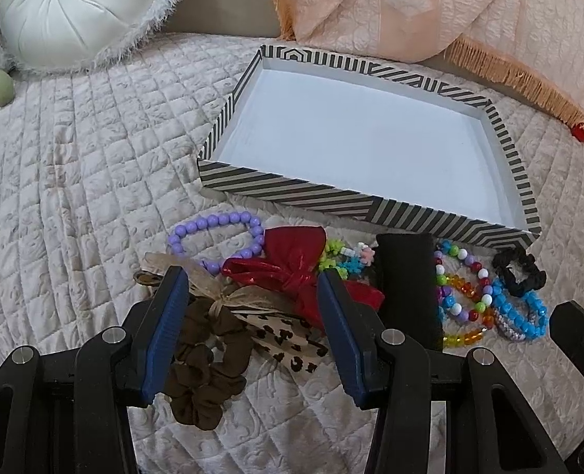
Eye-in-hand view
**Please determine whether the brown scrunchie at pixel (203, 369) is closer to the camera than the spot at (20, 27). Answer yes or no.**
yes

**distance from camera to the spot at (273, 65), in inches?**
15 in

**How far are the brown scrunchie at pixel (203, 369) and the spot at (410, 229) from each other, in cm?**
20 cm

